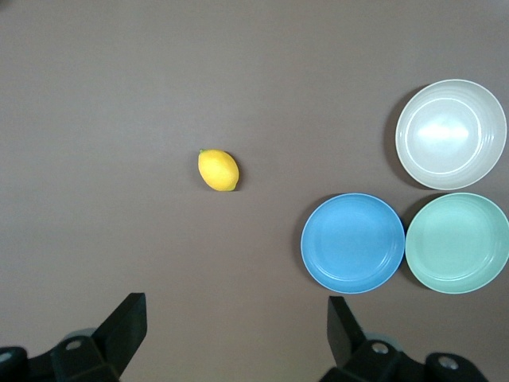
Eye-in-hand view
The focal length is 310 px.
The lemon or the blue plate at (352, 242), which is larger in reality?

the blue plate

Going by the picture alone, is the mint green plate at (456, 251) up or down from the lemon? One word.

down

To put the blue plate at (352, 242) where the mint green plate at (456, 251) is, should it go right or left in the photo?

right

